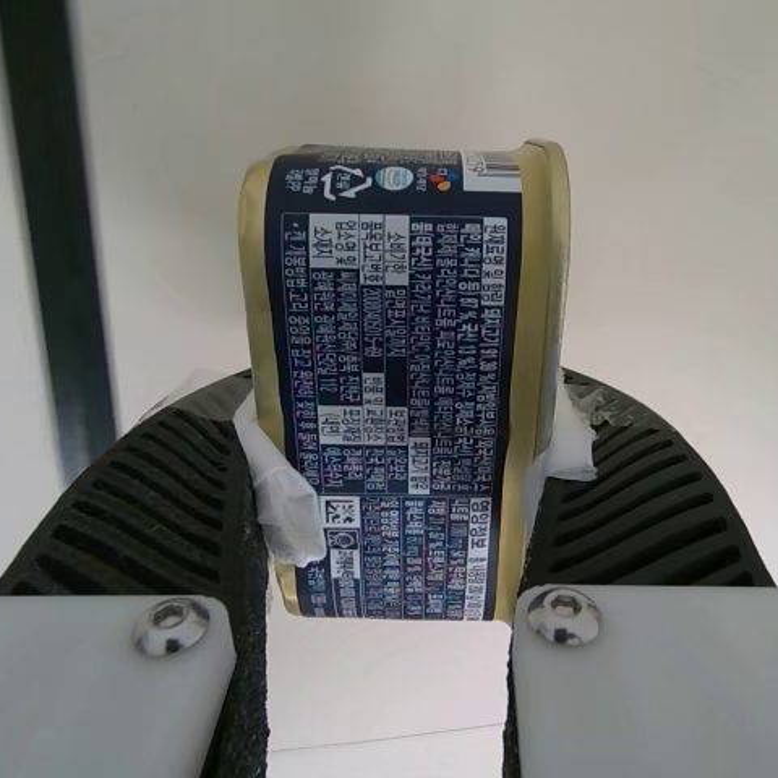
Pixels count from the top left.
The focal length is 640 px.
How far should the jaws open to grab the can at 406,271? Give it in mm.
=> 46
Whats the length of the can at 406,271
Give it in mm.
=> 78
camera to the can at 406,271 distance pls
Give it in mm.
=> 90
